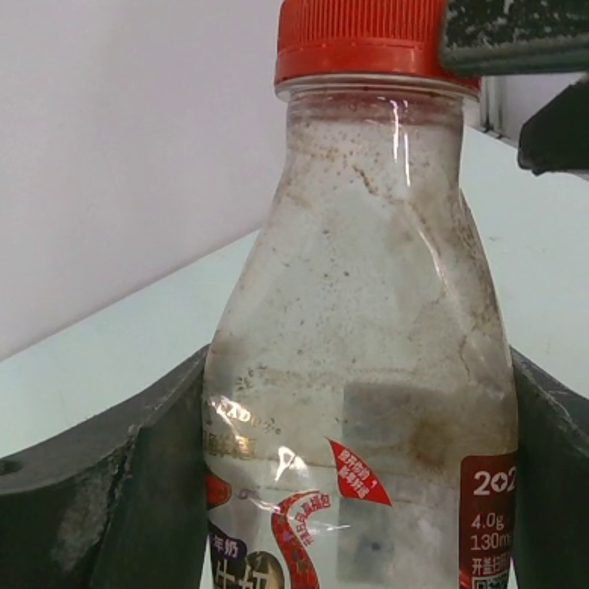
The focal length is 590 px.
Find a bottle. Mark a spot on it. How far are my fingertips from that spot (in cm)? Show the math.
Where the fingertips would meet: at (359, 359), depth ≈ 14.9 cm
Bottle: at (362, 361), depth ≈ 11.0 cm
Forward = object depth − fingertip depth = 11.0 − 14.9 = -3.9 cm
Right of the fingertips ≈ 0.1 cm
Down from the fingertips ≈ -0.4 cm
Straight-line distance = √(forward² + right² + down²) = √((-3.9)² + 0.1² + (-0.4)²) = 3.9 cm
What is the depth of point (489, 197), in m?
0.779
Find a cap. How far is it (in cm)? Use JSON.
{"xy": [370, 28], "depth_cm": 10.9}
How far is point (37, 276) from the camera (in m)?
0.659
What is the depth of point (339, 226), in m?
0.114
